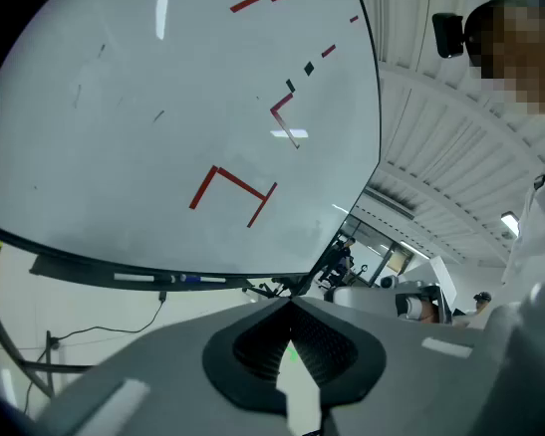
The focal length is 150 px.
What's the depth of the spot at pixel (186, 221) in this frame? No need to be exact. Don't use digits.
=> Twenty-five centimetres.
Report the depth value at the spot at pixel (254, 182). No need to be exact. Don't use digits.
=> Thirty centimetres.
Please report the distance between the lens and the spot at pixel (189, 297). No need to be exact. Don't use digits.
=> One hundred fifteen centimetres.
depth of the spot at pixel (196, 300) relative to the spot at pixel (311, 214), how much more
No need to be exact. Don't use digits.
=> Sixty-four centimetres.
